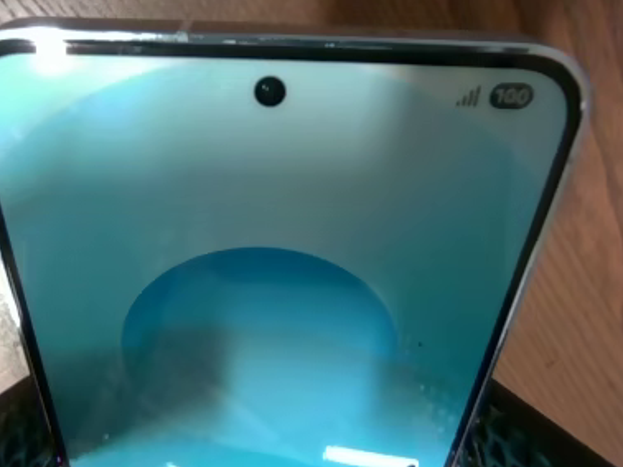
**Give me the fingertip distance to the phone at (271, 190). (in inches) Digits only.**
1.9

